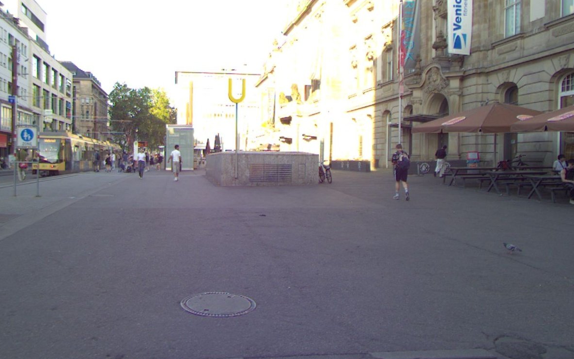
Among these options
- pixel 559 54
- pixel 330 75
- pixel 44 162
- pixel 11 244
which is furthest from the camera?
pixel 330 75

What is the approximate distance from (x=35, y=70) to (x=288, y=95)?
42.3m

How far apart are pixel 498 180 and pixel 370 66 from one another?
24.6m

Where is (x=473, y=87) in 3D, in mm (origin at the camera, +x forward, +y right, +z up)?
(28365, 10464, 5024)

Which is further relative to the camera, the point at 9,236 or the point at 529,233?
the point at 529,233

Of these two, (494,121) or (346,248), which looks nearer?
(346,248)

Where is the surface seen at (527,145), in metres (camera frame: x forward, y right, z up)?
(24.96, 11.64, 1.63)

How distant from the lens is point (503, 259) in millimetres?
7411

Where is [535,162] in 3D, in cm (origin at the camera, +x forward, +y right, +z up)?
(2152, 1034, 71)

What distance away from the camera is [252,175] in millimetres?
20858

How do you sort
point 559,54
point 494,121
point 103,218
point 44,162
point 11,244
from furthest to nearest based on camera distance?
1. point 44,162
2. point 559,54
3. point 494,121
4. point 103,218
5. point 11,244

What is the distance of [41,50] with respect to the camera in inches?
2933

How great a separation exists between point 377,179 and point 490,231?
11.9 metres

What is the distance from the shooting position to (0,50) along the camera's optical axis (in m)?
57.0

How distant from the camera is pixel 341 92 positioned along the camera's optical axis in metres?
49.5

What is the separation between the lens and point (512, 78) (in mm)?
26013

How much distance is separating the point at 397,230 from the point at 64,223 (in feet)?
21.1

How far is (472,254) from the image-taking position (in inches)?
300

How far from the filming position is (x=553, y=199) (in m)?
15.9

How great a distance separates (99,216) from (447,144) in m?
23.9

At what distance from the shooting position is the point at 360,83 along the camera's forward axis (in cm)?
4597

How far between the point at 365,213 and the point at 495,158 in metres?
14.9
